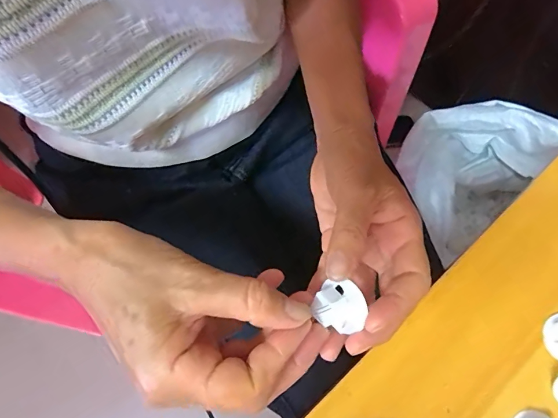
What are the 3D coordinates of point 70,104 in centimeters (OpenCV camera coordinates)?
(-13.5, -6.8, 26.2)

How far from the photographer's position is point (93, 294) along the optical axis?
0.614 ft

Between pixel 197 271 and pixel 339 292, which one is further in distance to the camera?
pixel 339 292

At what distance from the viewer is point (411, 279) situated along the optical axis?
0.221 metres

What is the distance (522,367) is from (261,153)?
29.2 cm

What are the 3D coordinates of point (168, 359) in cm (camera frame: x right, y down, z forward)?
(-4.7, 6.5, 17.2)

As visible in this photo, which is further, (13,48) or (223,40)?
(223,40)

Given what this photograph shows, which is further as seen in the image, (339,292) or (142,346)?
(339,292)

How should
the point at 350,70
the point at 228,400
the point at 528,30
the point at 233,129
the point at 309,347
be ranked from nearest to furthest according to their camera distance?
the point at 228,400
the point at 309,347
the point at 350,70
the point at 233,129
the point at 528,30

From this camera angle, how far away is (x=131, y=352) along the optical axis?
0.578 feet

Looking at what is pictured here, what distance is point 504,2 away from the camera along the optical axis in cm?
64.8

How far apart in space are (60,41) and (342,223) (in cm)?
19.3

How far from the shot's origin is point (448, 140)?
62.2 cm

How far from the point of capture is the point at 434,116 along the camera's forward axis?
1.927ft

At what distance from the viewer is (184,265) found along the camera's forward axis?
7.51 inches

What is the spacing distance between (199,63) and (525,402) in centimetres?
33.1

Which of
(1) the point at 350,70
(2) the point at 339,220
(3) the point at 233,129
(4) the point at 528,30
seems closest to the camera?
(2) the point at 339,220

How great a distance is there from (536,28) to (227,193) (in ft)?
1.969

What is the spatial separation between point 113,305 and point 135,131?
161 millimetres

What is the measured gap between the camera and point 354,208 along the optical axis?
0.232 metres

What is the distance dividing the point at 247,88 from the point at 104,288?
8.95 inches

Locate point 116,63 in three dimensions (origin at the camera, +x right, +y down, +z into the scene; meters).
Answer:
(-0.108, -0.096, 0.267)

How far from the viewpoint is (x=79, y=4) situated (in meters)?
0.226
